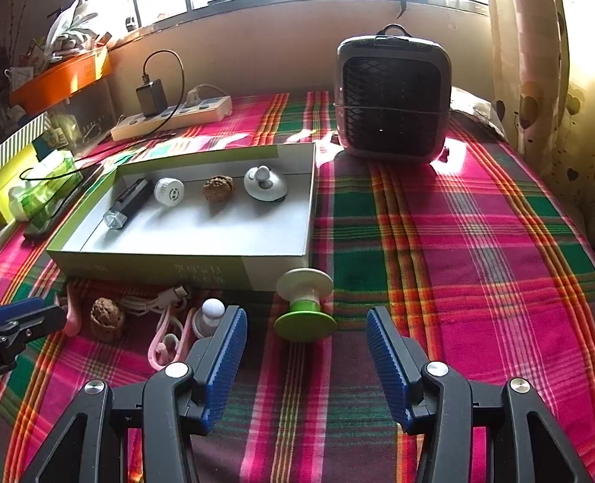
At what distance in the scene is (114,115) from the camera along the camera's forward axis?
59.2 cm

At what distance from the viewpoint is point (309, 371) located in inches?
5.91

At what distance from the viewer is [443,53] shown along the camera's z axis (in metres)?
0.203

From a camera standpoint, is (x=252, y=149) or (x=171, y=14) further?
(x=171, y=14)

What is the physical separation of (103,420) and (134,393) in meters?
0.017

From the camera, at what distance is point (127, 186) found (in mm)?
315

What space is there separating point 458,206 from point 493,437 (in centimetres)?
22.2

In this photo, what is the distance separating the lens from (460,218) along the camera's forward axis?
0.733 ft

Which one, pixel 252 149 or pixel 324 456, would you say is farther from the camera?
pixel 252 149

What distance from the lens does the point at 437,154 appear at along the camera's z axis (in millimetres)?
266

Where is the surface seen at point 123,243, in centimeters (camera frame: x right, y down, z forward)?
(-16.7, 0.2, 24.5)

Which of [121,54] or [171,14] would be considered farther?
[121,54]

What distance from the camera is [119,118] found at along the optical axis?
60.9cm

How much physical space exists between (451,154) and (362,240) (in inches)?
7.63

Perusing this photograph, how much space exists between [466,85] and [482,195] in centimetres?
40.3

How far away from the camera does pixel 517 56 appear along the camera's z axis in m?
0.291

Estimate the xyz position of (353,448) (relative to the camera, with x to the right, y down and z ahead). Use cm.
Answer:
(2.7, 10.2, 11.6)

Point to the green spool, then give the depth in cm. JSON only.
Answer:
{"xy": [304, 305], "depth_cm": 15.3}
